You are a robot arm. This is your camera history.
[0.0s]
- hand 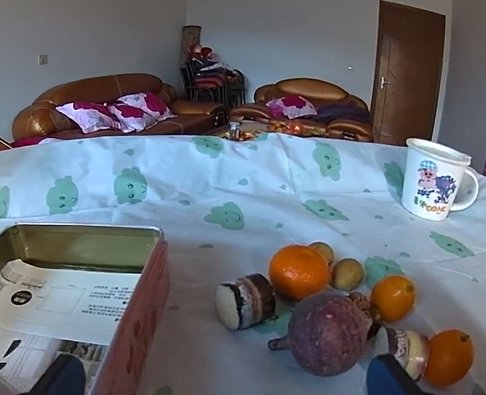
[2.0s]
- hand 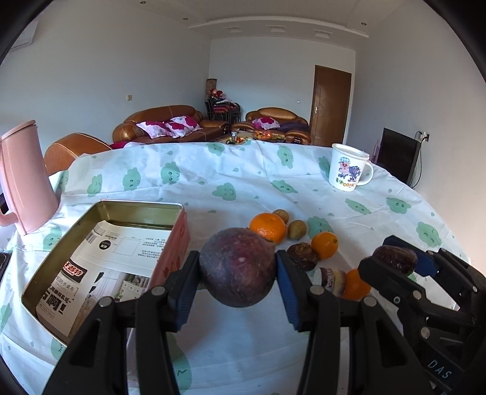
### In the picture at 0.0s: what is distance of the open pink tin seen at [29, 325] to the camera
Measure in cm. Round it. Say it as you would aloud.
twenty centimetres

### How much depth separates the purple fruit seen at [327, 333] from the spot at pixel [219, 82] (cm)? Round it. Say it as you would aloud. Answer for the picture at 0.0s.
three hundred eighty-two centimetres

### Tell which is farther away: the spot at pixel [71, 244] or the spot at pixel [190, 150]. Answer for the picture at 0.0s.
the spot at pixel [190, 150]

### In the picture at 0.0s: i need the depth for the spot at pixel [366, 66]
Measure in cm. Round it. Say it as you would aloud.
three hundred ninety-eight centimetres

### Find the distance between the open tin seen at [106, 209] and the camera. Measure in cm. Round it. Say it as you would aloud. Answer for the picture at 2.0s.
twenty-three centimetres

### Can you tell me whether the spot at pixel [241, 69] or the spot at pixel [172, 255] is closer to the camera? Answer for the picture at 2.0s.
the spot at pixel [172, 255]

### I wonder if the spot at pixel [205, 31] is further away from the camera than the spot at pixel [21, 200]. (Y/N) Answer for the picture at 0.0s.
Y

